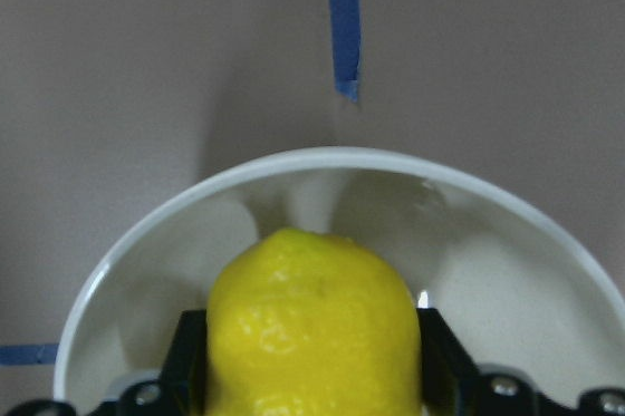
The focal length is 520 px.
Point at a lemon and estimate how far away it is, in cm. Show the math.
Position in the image: (314, 326)
Edges: (208, 322), (416, 322)
Size in pixels = 416 - 208 = 208 px
True size: about 5.5 cm
Depth = focal length * true size / size in pixels = 520 * 5.5 / 208 = 13.8 cm
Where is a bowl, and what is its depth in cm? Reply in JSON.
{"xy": [529, 303], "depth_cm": 15.6}
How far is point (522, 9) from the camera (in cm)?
17.0
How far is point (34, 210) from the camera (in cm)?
20.6
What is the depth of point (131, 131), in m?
0.19
